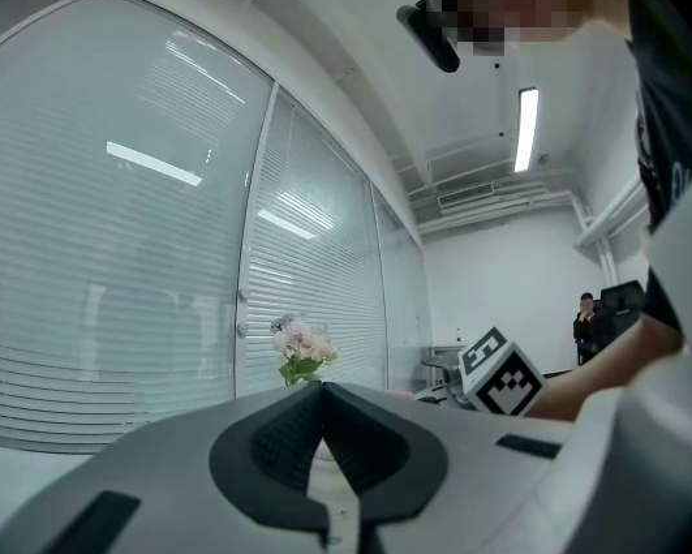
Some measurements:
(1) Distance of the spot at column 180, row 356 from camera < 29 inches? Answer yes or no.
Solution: Yes
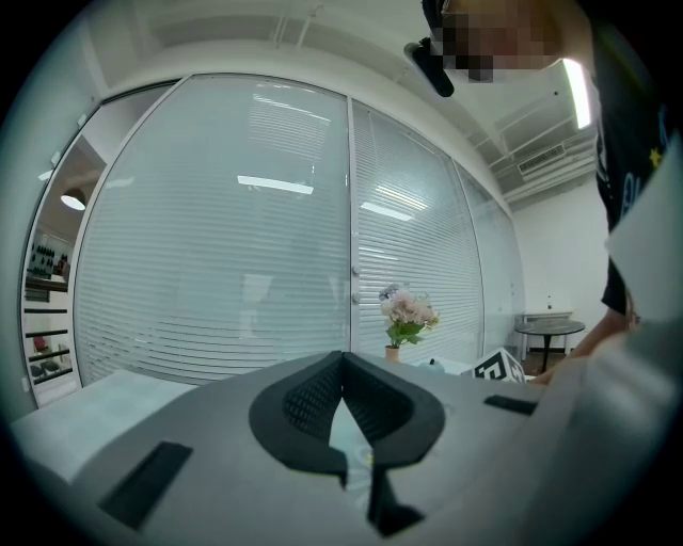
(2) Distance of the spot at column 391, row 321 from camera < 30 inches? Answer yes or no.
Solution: Yes
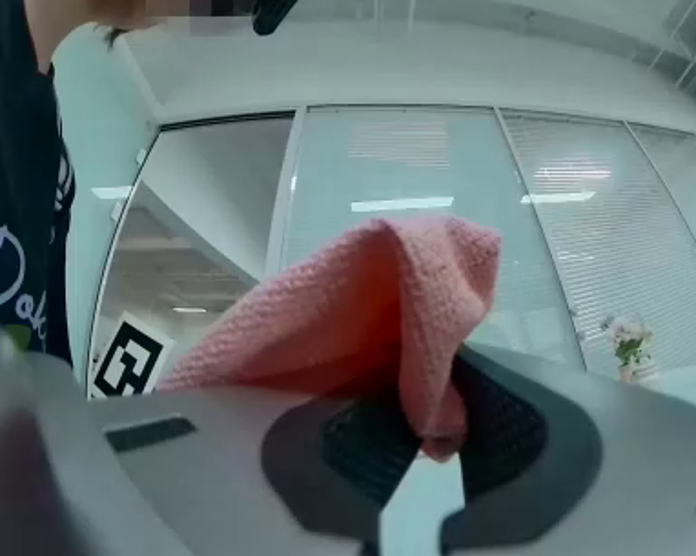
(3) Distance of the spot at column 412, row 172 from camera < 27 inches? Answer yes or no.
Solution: No
